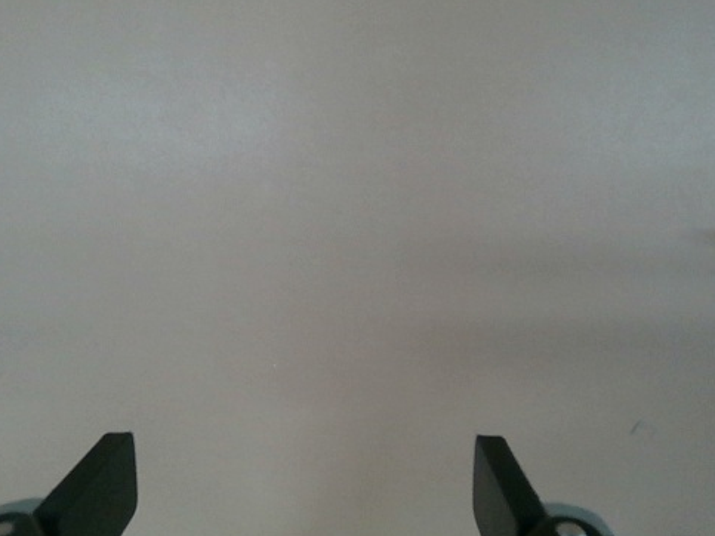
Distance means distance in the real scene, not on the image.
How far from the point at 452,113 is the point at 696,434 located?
455 millimetres

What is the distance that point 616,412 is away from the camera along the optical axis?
656mm

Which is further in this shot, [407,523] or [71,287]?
[407,523]

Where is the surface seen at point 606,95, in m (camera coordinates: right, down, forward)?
(0.260, -0.180, 0.599)

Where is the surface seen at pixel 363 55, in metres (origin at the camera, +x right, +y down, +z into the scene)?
(0.006, -0.222, 0.594)

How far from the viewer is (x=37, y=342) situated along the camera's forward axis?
2.126 feet

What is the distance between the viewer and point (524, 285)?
633 mm

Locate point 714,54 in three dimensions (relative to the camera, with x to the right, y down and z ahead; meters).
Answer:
(0.368, -0.221, 0.592)

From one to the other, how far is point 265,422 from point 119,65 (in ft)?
1.396

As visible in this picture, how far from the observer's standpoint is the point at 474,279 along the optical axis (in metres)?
0.633

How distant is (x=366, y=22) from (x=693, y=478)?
0.626 meters

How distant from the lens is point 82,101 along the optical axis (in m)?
0.603

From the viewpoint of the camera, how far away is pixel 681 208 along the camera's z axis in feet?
2.029

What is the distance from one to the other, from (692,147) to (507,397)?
1.092 feet

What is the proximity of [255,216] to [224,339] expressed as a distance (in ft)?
0.472

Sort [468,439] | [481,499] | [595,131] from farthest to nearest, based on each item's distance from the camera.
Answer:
[468,439] → [595,131] → [481,499]

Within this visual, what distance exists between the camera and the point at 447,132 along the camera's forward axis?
0.607m

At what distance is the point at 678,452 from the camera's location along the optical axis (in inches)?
26.11

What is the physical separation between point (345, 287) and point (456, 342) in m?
0.138

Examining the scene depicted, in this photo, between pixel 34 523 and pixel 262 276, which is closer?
pixel 34 523

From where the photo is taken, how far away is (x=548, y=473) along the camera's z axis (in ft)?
2.195

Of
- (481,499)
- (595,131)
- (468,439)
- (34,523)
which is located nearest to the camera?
(34,523)

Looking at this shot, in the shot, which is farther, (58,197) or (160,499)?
(160,499)
